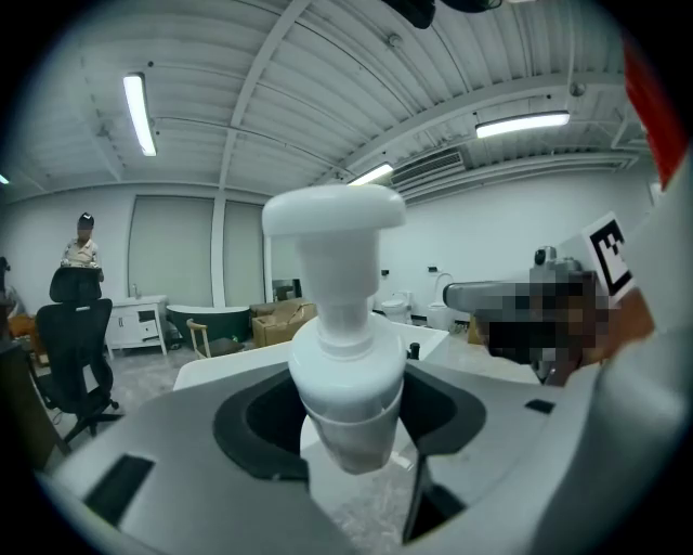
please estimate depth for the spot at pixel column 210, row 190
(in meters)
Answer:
2.314 m
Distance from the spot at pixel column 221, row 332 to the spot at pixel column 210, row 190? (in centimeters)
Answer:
257.9 cm
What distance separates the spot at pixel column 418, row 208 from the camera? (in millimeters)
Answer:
3150 mm
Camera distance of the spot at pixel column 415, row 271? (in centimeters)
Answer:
331.7 cm
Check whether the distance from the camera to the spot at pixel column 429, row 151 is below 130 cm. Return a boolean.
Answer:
False
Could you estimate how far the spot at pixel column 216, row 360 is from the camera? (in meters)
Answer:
0.689 m
